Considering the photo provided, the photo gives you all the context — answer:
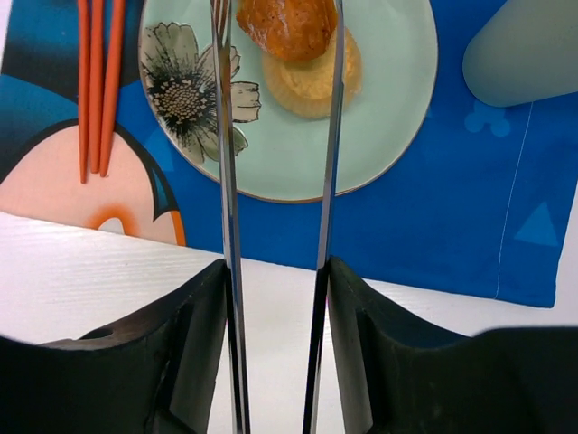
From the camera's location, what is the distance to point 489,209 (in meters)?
0.269

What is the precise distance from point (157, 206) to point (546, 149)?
0.294m

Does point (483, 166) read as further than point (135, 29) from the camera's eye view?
Yes

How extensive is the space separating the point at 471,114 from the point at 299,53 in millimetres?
147

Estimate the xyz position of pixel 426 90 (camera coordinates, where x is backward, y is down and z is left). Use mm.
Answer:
(-241, -88, -93)

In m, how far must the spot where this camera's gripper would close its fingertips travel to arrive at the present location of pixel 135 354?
0.091

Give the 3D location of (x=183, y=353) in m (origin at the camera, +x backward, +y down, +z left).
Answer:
(-0.086, 0.032, 0.026)

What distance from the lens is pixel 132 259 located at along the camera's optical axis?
256 mm

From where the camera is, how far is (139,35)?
0.752 feet

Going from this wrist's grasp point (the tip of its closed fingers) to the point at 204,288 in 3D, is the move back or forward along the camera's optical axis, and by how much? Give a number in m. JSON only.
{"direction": "back", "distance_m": 0.040}

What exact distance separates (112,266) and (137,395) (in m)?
0.219

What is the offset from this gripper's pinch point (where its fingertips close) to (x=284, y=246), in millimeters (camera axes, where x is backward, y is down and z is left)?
(-111, 0, 0)

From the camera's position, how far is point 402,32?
0.810 feet

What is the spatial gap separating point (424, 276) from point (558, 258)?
4.27 inches

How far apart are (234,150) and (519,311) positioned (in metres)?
0.251

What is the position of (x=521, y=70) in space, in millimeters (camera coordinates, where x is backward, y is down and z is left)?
(-211, -89, -138)

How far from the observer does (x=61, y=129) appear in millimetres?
246

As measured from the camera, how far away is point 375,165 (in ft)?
0.802

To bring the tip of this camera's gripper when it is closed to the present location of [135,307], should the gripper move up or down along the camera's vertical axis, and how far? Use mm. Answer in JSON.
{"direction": "down", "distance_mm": 45}

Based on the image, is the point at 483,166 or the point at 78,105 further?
the point at 483,166

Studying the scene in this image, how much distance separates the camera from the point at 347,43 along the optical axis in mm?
225

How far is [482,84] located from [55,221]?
0.317 meters

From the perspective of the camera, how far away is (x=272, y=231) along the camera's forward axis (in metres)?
0.260

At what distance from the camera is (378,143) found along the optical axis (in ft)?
0.816

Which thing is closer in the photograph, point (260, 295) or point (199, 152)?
point (199, 152)
